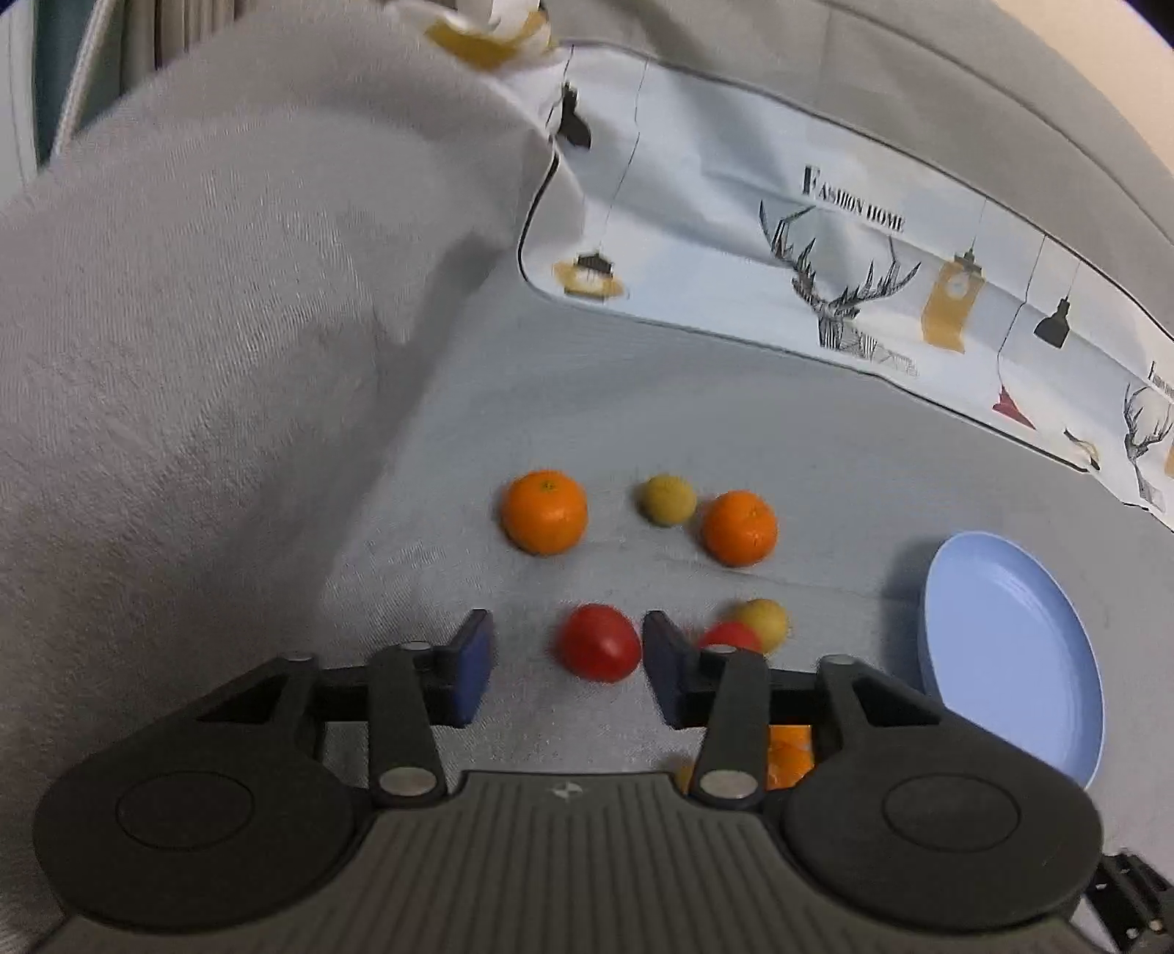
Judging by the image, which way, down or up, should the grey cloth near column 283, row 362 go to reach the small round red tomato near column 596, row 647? down
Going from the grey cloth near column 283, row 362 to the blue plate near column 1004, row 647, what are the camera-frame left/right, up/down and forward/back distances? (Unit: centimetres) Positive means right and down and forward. (35.8, 13.6, 13.6)
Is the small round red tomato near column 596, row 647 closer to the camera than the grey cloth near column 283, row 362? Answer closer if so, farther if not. farther
